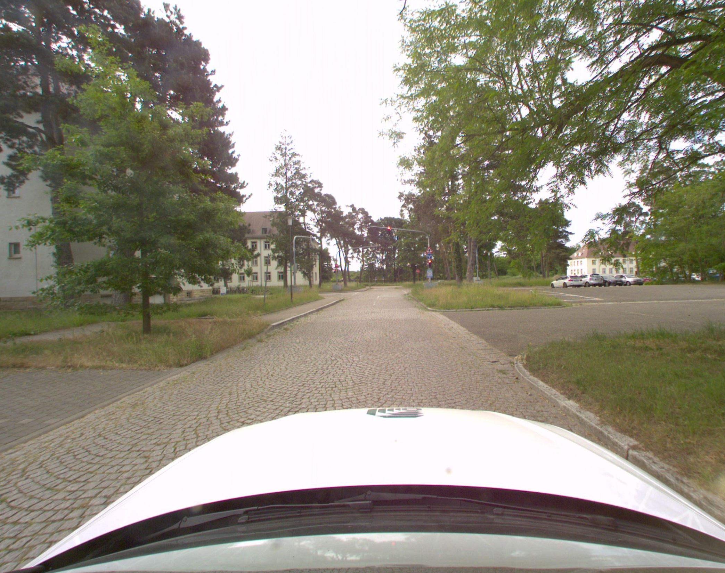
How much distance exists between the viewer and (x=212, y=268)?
384 inches

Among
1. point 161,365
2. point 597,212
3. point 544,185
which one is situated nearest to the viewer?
point 544,185

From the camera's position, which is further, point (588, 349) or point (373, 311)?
point (373, 311)

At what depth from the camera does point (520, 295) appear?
17065mm

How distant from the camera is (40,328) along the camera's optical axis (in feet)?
40.6

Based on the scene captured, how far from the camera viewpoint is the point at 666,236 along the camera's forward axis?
3403 cm

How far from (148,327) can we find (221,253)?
3.10 meters

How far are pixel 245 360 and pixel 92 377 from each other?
258 centimetres

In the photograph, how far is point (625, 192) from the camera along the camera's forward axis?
5880 mm

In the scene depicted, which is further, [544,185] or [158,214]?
[158,214]

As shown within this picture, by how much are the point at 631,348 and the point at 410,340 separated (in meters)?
4.46

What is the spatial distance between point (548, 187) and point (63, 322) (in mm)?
15961

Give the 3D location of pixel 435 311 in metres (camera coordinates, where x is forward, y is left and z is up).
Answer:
(16.35, -3.65, -1.22)

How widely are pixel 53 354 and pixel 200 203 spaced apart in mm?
4945

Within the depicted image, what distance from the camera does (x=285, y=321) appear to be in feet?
43.6

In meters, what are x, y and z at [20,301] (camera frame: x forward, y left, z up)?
(20.88, 19.29, -0.82)

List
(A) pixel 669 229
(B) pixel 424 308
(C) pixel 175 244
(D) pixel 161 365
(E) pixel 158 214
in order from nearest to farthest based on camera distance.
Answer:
(D) pixel 161 365 < (C) pixel 175 244 < (E) pixel 158 214 < (B) pixel 424 308 < (A) pixel 669 229

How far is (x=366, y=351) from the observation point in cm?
718

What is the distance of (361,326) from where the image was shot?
1120cm

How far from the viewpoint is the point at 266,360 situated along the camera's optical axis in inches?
278

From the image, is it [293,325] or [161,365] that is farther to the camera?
[293,325]

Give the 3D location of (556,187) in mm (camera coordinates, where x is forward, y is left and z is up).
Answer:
(5122, -3115, 1565)

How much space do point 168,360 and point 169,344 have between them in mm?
740
